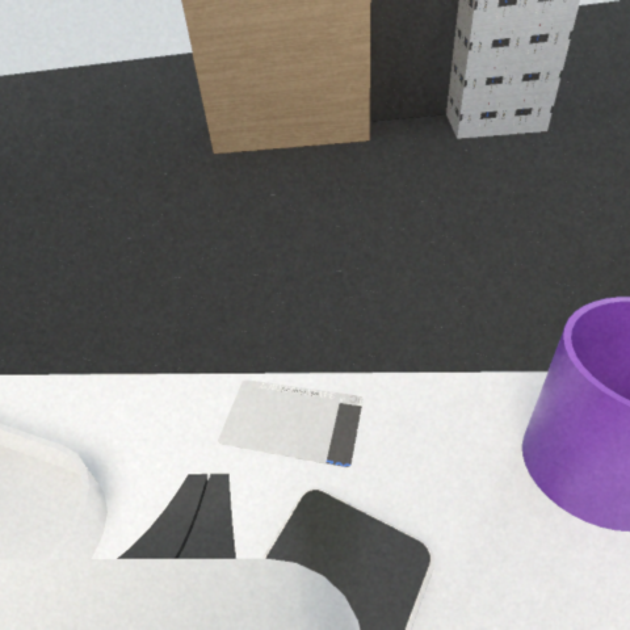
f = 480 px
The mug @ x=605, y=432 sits 18.1 cm from the gripper's fingertips.
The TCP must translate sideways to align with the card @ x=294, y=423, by 3.2 cm right.
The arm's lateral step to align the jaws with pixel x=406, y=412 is 10.3 cm right.
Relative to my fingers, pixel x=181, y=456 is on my left.
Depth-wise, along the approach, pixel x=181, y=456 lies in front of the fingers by 17.8 cm.
